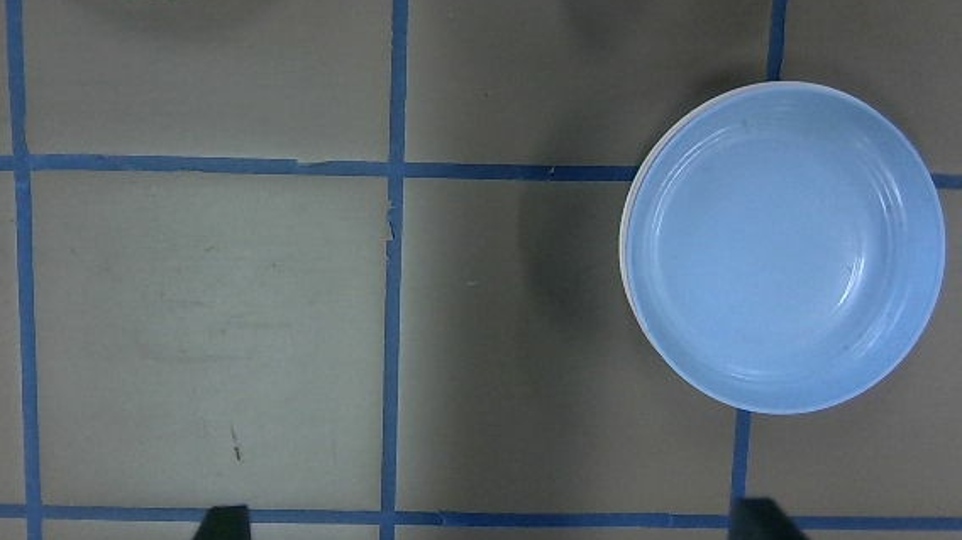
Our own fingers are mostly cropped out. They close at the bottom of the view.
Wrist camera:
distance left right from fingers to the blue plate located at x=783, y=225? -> 0.222 m to the right
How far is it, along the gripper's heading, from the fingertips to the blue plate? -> 0.357 m
